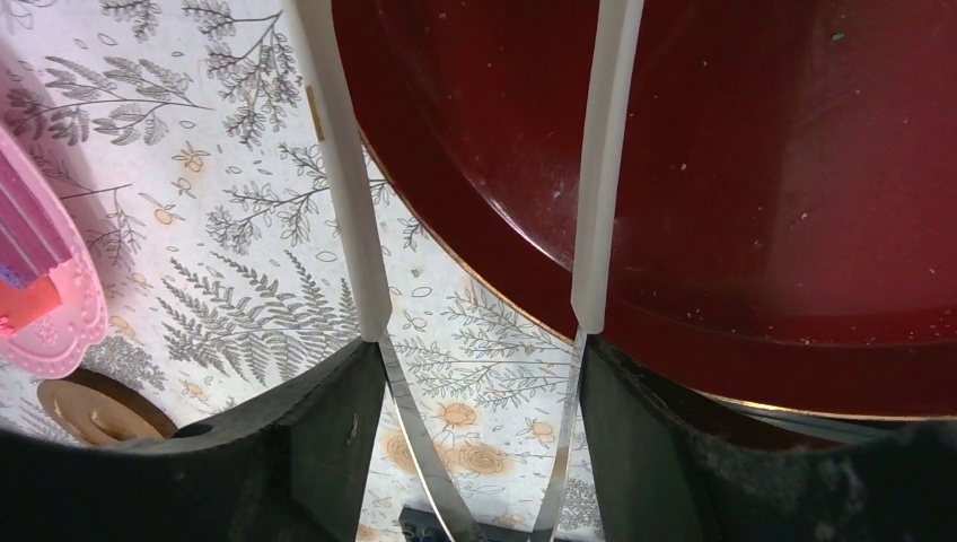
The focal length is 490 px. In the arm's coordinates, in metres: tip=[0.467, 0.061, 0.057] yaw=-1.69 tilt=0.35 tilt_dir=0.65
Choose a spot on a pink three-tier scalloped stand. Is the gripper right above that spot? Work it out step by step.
Pink three-tier scalloped stand: at (44, 349)
Where the gripper would land: (497, 292)
Gap right in the image ≈ -0.292 m
Gap up in the image ≈ -0.108 m
Image right, in the arm's axes = (cos(yaw), sin(yaw)) = (cos(-1.69), sin(-1.69)) = (-0.119, -0.993)
Image up, in the arm's axes = (-sin(yaw), cos(yaw)) = (0.993, -0.119)
Move = gap right × image right + gap up × image up = -0.292 × (-0.119, -0.993) + (-0.108) × (0.993, -0.119) = (-0.072, 0.303) m
Goal = tip + move = (0.467, 0.061) + (-0.072, 0.303) = (0.395, 0.364) m
Distance to move = √((-0.072)² + 0.303²) = 0.311 m
Lined up (within 0.02 m)? 0.311 ≥ 0.02, so no
